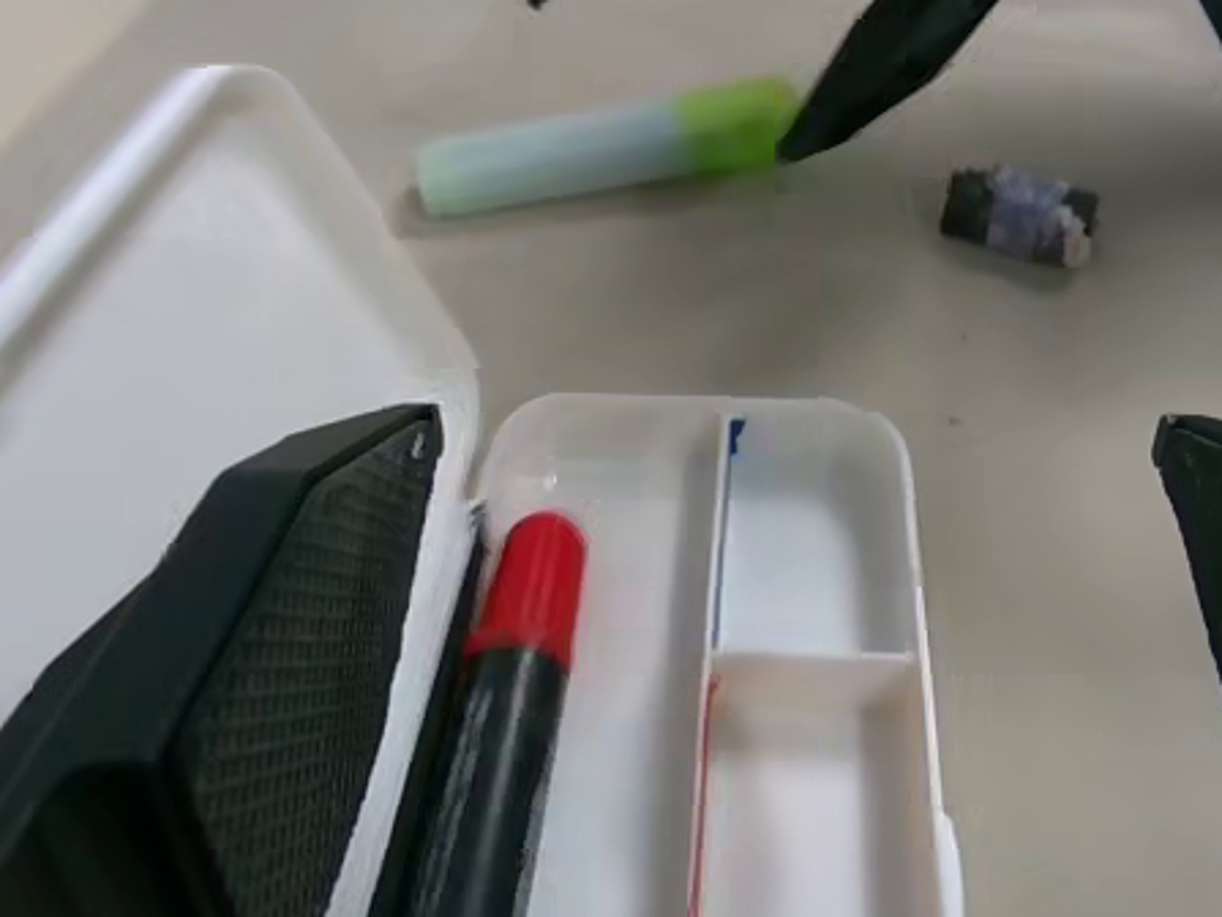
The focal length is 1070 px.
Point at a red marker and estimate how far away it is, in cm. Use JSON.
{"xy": [478, 847], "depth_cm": 15.4}
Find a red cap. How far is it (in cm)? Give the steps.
Position in the image: (533, 593)
Edges: (495, 581), (579, 593)
Span in pixels = √((579 − 495)² + (593 − 581)²) = 85 px
Physical span ≈ 1.5 cm
Distance from the camera = focal length × physical span ÷ span in pixels = 1070 × 1.5 ÷ 85 = 18.9 cm
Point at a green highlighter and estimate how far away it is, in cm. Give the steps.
Position in the image: (716, 129)
Edges: (602, 109), (615, 188)
Span in pixels = √((615 − 602)² + (188 − 109)²) = 80 px
Physical span ≈ 2.2 cm
Distance from the camera = focal length × physical span ÷ span in pixels = 1070 × 2.2 ÷ 80 = 29.4 cm
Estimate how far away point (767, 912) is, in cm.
16.6
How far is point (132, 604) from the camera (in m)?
0.065
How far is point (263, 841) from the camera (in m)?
0.065
